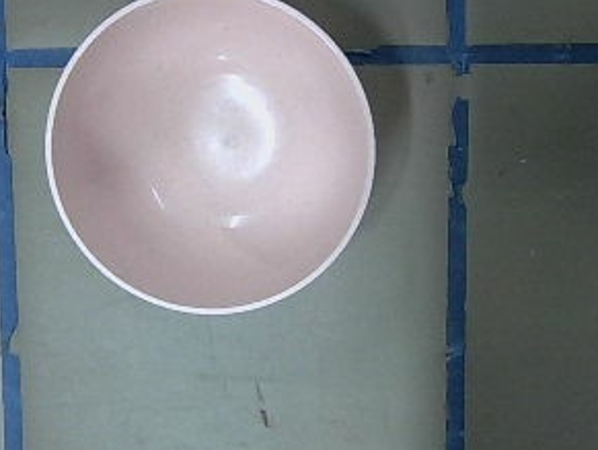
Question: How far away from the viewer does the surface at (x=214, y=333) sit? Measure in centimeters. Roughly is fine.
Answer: 51

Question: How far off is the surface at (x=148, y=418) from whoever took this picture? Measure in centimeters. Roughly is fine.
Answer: 52

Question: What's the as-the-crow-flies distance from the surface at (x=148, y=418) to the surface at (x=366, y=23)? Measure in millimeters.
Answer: 241

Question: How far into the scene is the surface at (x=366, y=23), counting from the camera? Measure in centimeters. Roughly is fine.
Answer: 48

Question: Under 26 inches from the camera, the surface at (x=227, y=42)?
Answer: yep

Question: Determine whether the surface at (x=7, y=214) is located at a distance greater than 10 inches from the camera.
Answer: yep

